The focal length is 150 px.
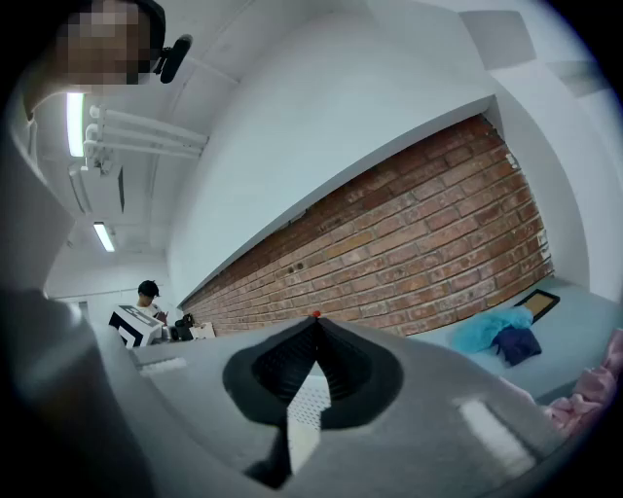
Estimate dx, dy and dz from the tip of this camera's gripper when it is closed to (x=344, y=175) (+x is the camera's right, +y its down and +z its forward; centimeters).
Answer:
(11.0, -30.1, 38.8)

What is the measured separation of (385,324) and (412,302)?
0.472 feet

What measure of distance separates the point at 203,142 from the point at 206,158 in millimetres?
244

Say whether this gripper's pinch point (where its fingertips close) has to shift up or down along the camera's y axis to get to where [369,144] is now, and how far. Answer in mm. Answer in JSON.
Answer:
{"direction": "up", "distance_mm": 378}

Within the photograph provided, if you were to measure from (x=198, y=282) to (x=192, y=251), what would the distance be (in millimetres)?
363

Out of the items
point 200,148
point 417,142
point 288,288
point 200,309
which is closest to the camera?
point 417,142

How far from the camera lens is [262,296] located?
0.924 meters

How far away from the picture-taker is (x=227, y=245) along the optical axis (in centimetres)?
89.4

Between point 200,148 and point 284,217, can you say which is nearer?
point 284,217

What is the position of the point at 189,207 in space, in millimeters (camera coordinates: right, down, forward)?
(-1533, -452, 1451)

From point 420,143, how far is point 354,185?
0.312 meters

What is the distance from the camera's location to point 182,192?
1714mm

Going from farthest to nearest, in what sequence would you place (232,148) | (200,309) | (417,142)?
1. (200,309)
2. (232,148)
3. (417,142)

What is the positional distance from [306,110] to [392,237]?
0.670 meters

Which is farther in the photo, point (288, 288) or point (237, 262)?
point (237, 262)

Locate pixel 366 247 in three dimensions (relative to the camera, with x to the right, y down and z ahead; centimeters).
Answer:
(20.3, 1.1, 56.8)

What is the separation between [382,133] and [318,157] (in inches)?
9.34

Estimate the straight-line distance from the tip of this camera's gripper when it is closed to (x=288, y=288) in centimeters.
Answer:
72.6

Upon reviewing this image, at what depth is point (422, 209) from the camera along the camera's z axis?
45.1cm

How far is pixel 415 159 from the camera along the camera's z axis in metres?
0.446

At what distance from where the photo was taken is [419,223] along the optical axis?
462 millimetres

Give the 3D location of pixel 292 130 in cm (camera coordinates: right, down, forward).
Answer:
(-10.4, -52.1, 57.2)

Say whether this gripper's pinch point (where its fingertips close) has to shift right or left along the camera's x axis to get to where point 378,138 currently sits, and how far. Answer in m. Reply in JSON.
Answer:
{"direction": "right", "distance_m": 0.208}

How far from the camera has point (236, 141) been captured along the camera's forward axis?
0.844 m

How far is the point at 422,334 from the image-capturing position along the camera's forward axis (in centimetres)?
44.1

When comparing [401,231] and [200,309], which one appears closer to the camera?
[401,231]

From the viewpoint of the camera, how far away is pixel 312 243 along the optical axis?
2.290ft
